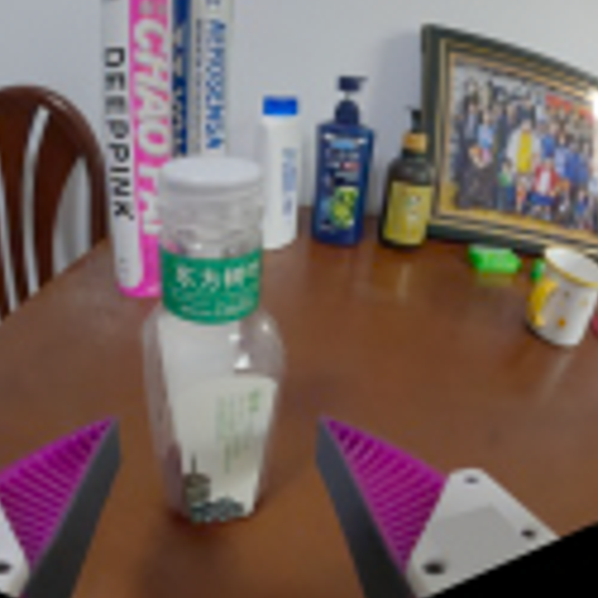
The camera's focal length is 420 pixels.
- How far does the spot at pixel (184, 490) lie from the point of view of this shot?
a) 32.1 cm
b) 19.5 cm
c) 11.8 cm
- b) 19.5 cm
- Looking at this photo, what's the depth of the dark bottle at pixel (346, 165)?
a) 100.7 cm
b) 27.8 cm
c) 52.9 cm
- c) 52.9 cm
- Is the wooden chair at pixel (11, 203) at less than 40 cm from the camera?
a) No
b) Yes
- a) No
